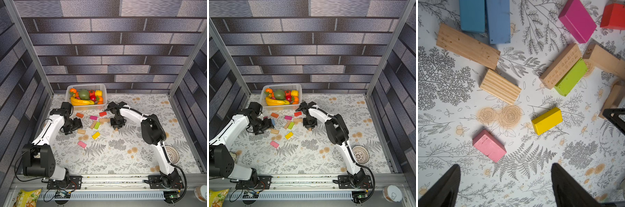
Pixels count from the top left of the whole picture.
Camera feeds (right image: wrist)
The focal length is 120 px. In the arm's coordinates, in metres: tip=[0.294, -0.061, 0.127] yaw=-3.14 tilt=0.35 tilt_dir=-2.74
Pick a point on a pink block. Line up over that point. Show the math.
Pink block: pixel (489, 146)
Going straight down, the gripper lands at: (483, 113)
Gap right in the picture ~ 0.006 m
Gap up in the picture ~ -0.054 m
Picture right, in the arm's axes = (cos(yaw), sin(yaw)) = (cos(-3.14), sin(-3.14)) = (-1.000, -0.002)
Picture up, in the arm's axes = (-sin(yaw), cos(yaw)) = (0.002, -1.000)
Move = gap right * picture right + gap up * picture up = 0.006 * (-1.000, -0.002) + (-0.054) * (0.002, -1.000) = (-0.006, 0.054) m
New position = tip + move = (0.294, -0.061) + (-0.006, 0.054) = (0.288, -0.007) m
Length of the move = sqrt((-0.006)**2 + 0.054**2) = 0.054 m
Lined up before the move (within 0.02 m)? 0.054 >= 0.02, so no
